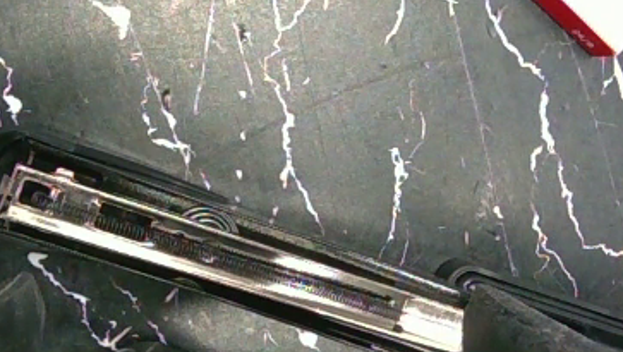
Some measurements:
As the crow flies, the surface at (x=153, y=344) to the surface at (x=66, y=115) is 3 inches.
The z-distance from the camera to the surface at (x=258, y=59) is 8 inches.
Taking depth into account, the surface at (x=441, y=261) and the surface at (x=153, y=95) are 4 inches apart.
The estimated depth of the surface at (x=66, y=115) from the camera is 8 inches.
